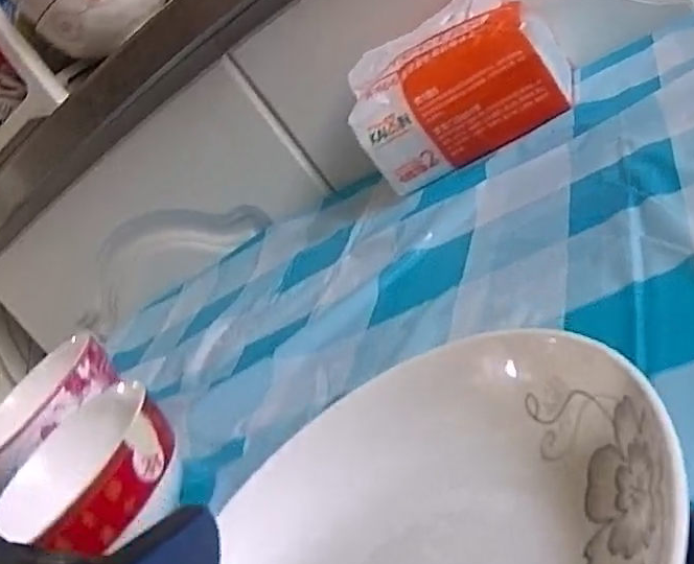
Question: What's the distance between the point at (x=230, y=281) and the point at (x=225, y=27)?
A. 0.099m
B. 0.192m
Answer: B.

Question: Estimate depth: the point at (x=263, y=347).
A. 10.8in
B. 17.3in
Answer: B.

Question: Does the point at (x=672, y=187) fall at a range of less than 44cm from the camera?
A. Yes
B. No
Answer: A.

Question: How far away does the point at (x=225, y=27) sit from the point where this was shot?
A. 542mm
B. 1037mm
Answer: A.

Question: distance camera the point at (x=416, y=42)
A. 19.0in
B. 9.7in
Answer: A.

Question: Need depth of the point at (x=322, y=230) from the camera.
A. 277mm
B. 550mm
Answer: B.

